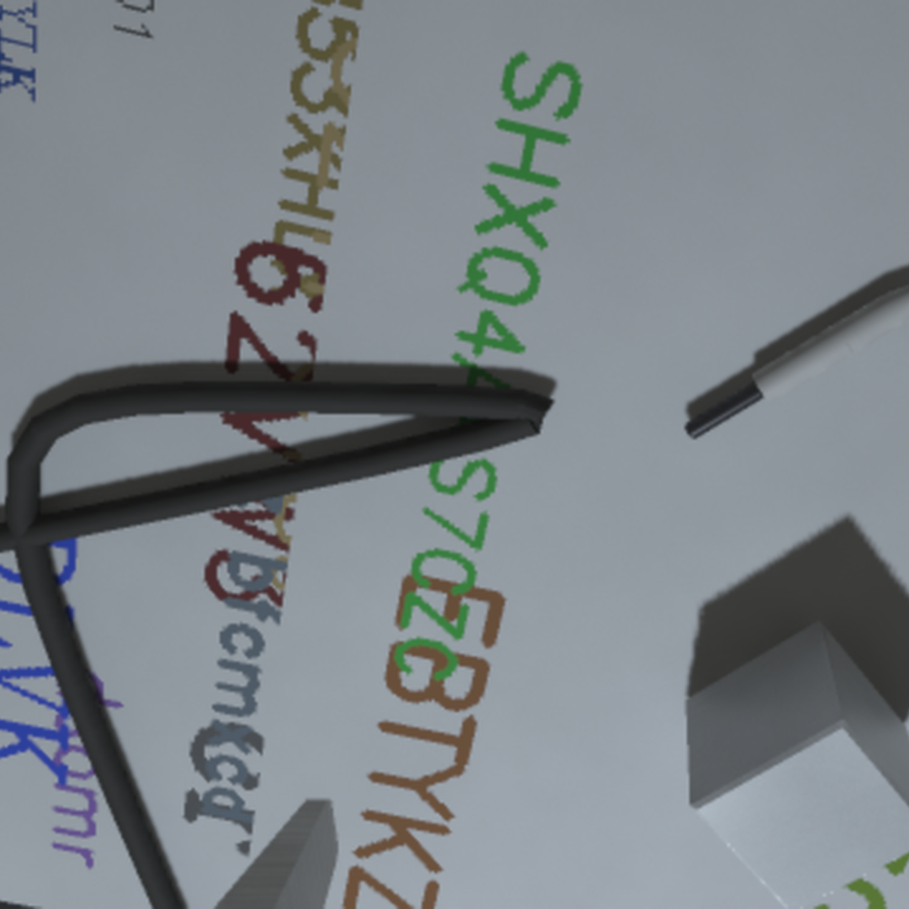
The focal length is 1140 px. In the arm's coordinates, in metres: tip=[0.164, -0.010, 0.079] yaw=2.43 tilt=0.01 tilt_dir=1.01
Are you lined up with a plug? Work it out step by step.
Plug: at (816, 354)
Where the gripper would land: (656, 430)
Error right in the image ≈ 0.033 m
Error up in the image ≈ 0.019 m
Image right, in the arm's axes = (cos(yaw), sin(yaw)) = (cos(2.43), sin(2.43)) = (-0.757, 0.653)
Image up, in the arm's axes = (-sin(yaw), cos(yaw)) = (-0.653, -0.757)
Move = error right × image right + error up × image up = 0.033 × (-0.757, 0.653) + 0.019 × (-0.653, -0.757) = (-0.037, 0.007) m
Goal = tip + move = (0.164, -0.010) + (-0.037, 0.007) = (0.127, -0.003) m
Length of the move = √((-0.037)² + 0.007²) = 0.038 m
Lined up (within 0.02 m)? 0.038 ≥ 0.02, so no
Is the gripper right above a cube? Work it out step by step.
Cube: at (806, 768)
Where the gripper would land: (656, 430)
Error right in the image ≈ 0.030 m
Error up in the image ≈ -0.060 m
Image right, in the arm's axes = (cos(yaw), sin(yaw)) = (cos(2.43), sin(2.43)) = (-0.757, 0.653)
Image up, in the arm's axes = (-sin(yaw), cos(yaw)) = (-0.653, -0.757)
Move = error right × image right + error up × image up = 0.030 × (-0.757, 0.653) + (-0.060) × (-0.653, -0.757) = (0.016, 0.065) m
Goal = tip + move = (0.164, -0.010) + (0.016, 0.065) = (0.180, 0.055) m
Length of the move = √(0.016² + 0.065²) = 0.067 m
Lined up (within 0.02 m)? 0.067 ≥ 0.02, so no
